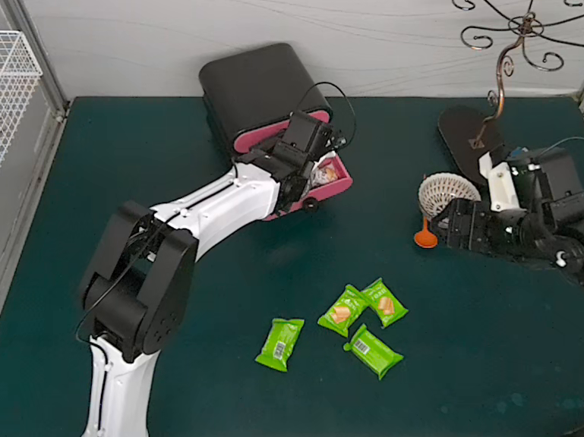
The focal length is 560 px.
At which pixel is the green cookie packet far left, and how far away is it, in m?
(283, 335), 0.874 m
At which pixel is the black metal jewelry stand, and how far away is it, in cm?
(527, 26), 90.5 cm
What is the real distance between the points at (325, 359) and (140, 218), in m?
0.476
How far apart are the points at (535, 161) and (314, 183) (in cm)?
44.6
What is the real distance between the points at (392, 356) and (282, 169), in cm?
36.9
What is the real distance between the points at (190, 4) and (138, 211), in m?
0.642
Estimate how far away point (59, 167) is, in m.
1.136
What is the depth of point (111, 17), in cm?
111.3
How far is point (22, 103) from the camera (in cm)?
78.4
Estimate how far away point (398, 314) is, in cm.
91.5
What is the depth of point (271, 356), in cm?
85.8
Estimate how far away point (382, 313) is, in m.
0.915
